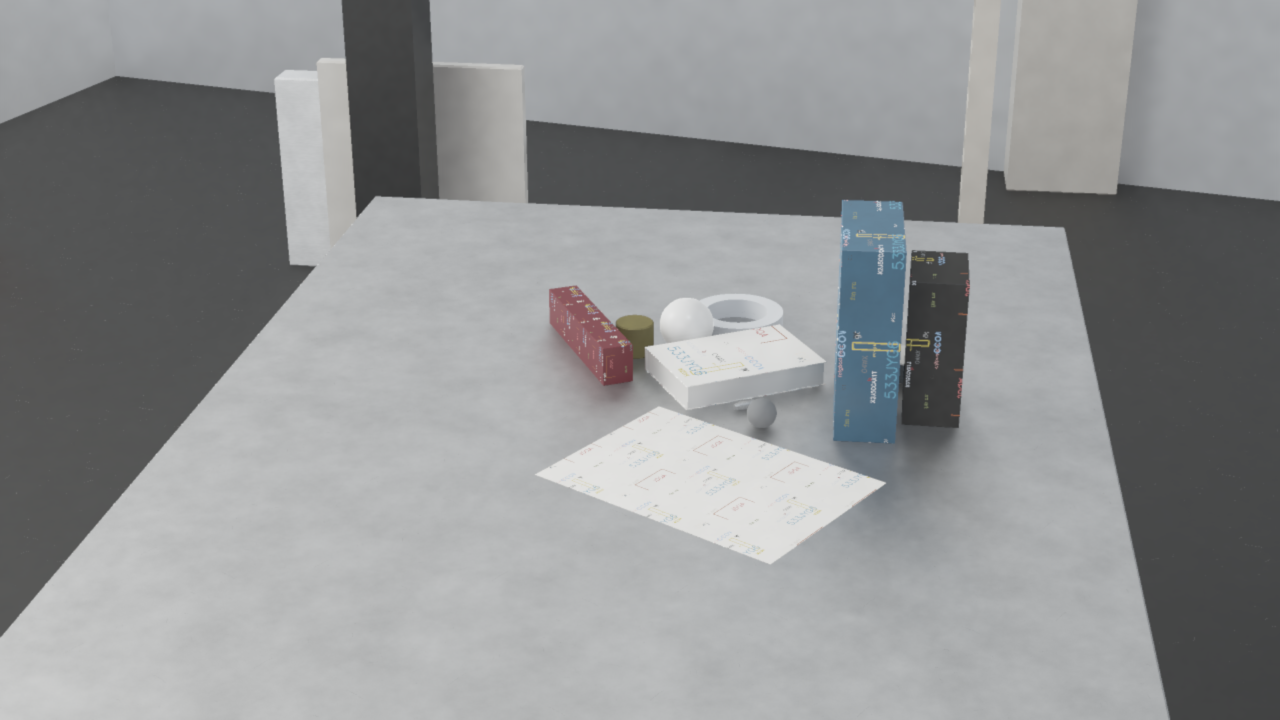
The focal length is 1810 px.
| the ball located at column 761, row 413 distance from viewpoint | 197 centimetres |
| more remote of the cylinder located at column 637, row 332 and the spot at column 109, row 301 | The spot at column 109, row 301 |
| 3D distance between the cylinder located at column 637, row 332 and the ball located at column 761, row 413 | 24 centimetres |
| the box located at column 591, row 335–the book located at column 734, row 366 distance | 17 centimetres |
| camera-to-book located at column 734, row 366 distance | 207 centimetres |
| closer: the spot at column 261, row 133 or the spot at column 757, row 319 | The spot at column 757, row 319 |
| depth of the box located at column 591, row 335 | 211 centimetres |
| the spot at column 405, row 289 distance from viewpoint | 237 centimetres |
